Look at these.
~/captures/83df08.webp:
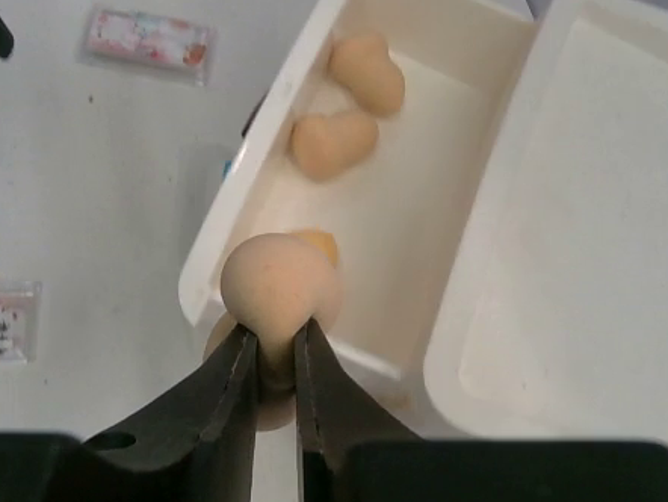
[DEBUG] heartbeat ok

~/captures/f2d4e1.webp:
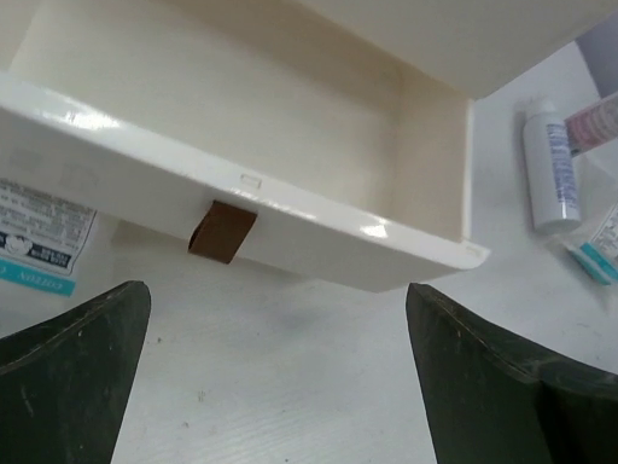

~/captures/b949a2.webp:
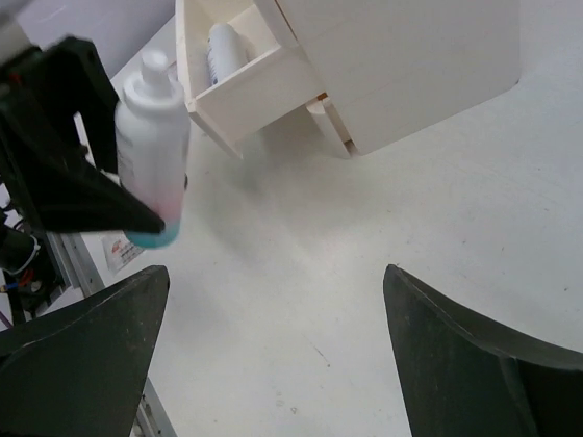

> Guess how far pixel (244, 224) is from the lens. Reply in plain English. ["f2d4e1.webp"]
Close to 8.1 inches.
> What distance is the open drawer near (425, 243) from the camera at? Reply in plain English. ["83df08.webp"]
Looks like 14.3 inches.
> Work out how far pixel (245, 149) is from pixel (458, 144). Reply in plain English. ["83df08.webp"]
Straight line: 6.5 inches.
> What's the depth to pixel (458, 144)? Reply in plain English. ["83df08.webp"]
Close to 15.7 inches.
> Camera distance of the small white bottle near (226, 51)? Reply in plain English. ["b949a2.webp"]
Its depth is about 17.2 inches.
